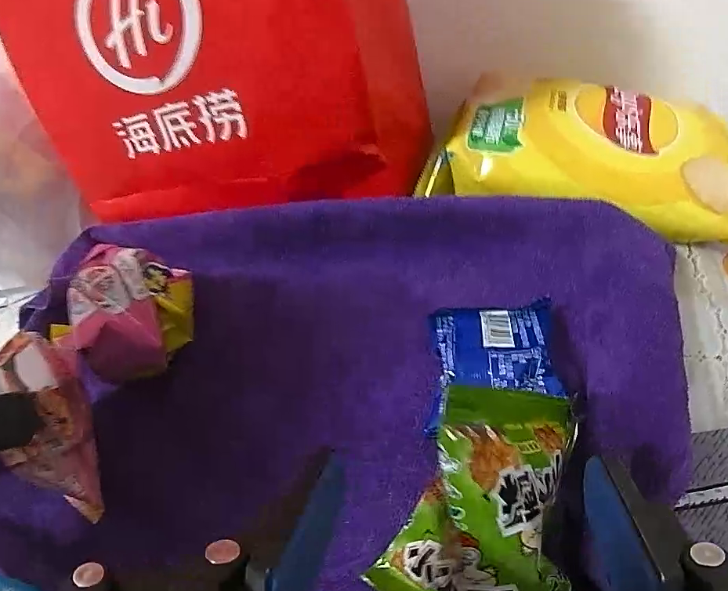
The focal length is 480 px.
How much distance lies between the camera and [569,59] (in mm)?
267

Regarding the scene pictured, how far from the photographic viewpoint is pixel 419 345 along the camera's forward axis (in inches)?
7.92

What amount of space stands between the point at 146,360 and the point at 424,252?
0.446ft

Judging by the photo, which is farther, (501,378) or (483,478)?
(501,378)

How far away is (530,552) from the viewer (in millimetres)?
102

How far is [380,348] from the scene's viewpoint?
0.677 ft

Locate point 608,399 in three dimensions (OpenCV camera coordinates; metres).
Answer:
(0.083, 0.035, 0.147)

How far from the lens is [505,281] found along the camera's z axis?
20.4 centimetres

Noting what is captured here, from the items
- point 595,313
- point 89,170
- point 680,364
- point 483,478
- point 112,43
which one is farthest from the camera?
point 89,170

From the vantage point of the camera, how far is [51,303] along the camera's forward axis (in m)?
0.253

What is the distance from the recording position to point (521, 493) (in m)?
0.107

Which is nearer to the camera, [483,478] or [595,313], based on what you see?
[483,478]

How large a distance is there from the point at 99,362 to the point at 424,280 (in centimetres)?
14.9

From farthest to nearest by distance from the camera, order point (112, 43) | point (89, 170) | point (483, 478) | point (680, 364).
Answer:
1. point (89, 170)
2. point (112, 43)
3. point (680, 364)
4. point (483, 478)

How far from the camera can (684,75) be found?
0.246 meters

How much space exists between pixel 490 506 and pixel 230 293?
192 millimetres

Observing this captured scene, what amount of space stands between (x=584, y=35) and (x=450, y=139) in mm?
127

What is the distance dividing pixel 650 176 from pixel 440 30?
164mm

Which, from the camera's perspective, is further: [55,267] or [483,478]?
[55,267]

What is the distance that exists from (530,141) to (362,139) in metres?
0.083

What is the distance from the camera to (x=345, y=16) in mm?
171

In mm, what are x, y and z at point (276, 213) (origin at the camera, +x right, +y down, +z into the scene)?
(-46, -42, 247)

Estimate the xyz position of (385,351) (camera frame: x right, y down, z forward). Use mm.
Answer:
(9, 24, 204)
